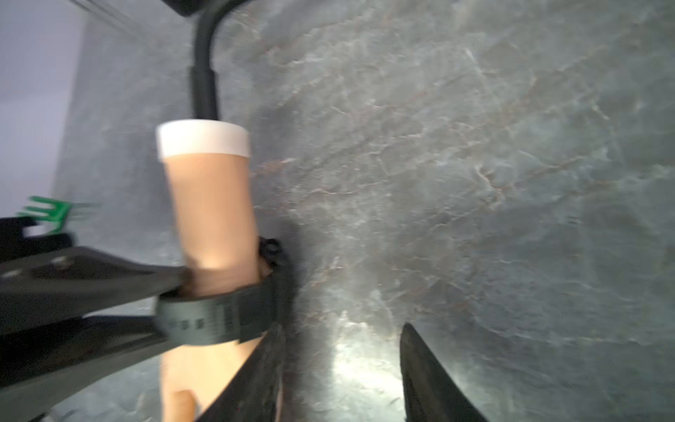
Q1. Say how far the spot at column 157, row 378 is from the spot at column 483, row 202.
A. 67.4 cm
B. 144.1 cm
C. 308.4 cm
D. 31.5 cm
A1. D

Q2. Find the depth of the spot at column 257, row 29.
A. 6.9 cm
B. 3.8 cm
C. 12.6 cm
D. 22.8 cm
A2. D

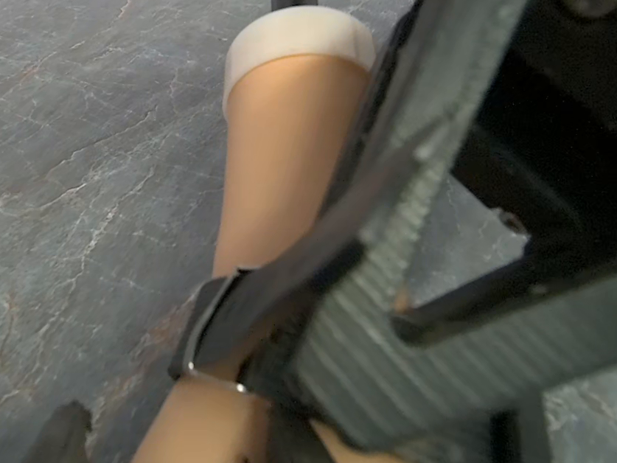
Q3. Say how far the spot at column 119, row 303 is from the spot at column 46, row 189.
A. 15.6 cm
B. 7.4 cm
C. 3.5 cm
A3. B

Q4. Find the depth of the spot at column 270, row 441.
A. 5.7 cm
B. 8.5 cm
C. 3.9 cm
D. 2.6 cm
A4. B

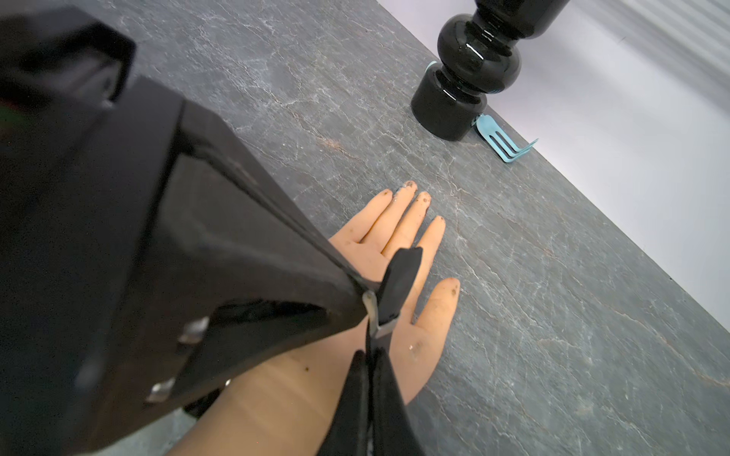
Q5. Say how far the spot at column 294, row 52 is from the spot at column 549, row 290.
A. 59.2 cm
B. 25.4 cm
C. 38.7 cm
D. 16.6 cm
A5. C

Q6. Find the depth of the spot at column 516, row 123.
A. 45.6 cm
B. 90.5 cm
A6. A

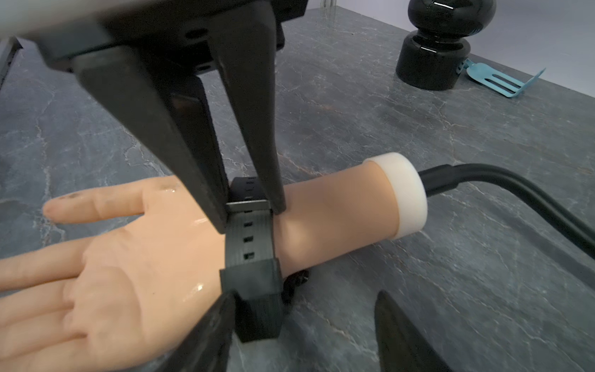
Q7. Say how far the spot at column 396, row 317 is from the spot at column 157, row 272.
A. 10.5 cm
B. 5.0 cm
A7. A

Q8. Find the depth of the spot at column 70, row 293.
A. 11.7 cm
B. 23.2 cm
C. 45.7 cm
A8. A

